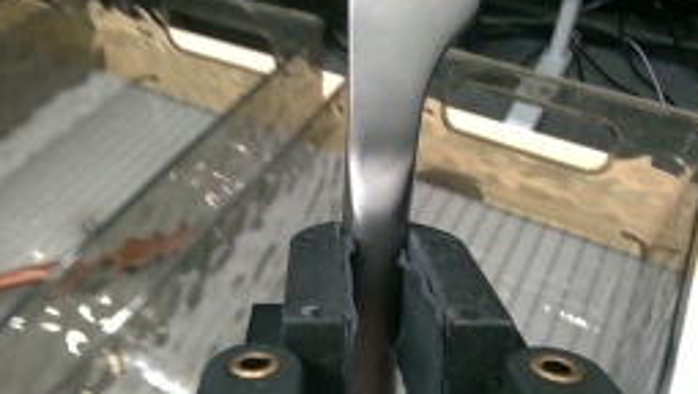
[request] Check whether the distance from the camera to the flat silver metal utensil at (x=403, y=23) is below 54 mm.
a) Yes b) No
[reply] b) No
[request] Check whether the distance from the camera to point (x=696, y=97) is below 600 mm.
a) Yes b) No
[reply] b) No
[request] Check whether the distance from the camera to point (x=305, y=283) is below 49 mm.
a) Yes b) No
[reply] b) No
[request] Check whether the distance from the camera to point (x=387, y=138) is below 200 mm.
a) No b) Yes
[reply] b) Yes
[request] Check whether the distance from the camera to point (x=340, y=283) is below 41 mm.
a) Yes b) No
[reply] b) No
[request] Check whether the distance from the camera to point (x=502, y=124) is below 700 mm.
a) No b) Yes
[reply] b) Yes
